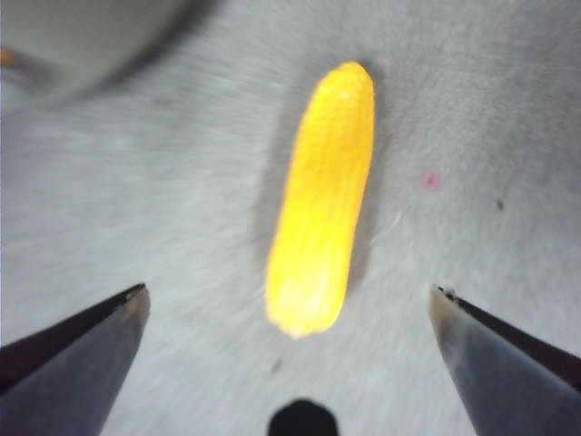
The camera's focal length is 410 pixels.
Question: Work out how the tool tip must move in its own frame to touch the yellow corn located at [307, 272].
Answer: right: 0.5 centimeters, then down: 2.4 centimeters, then forward: 5.9 centimeters

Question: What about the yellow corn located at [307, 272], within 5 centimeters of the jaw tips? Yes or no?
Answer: no

